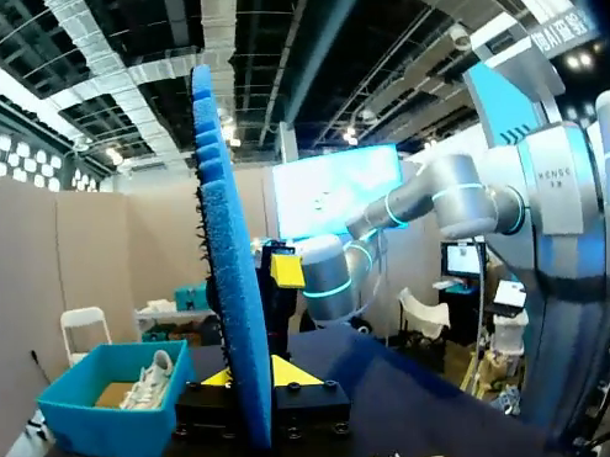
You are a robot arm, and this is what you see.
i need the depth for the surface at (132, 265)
about 2.23 m
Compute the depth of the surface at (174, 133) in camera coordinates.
about 6.38 m
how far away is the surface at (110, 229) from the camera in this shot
about 2.10 m
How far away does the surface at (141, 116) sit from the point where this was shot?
about 4.78 m
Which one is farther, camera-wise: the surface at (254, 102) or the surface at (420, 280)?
the surface at (254, 102)
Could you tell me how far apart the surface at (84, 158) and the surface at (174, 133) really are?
about 3.04 m
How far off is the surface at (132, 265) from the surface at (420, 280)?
about 2.98 m
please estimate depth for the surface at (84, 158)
about 5.59 m
